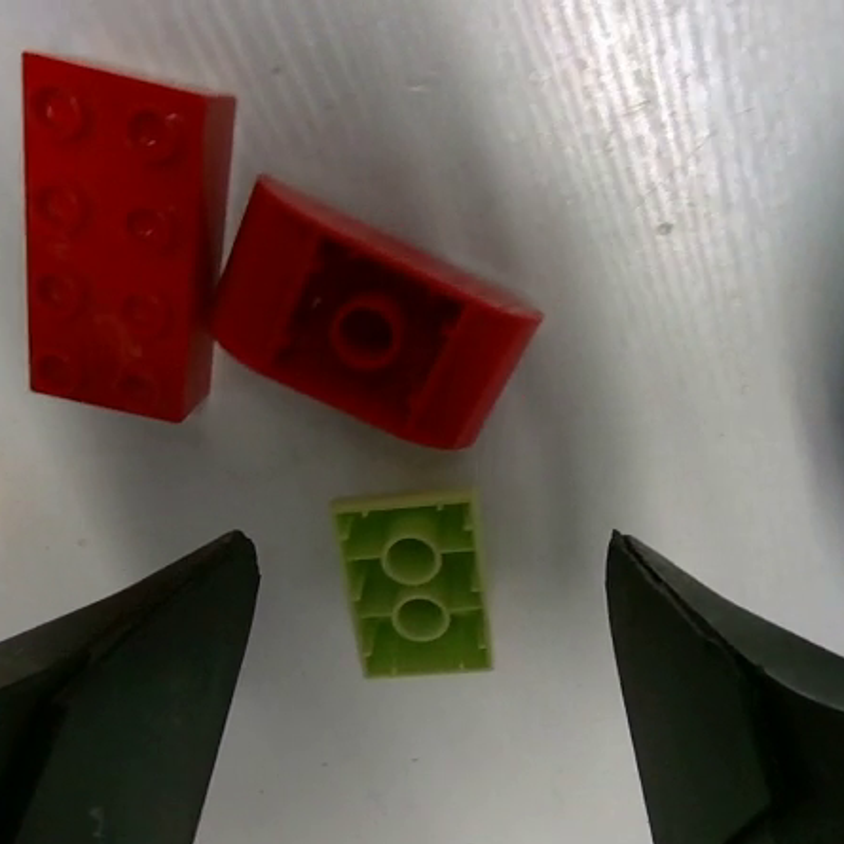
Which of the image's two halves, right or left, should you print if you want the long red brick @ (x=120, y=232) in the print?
left

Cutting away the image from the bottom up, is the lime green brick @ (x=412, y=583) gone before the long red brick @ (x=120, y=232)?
yes

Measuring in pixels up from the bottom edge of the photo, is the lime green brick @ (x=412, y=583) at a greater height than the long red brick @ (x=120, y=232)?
no

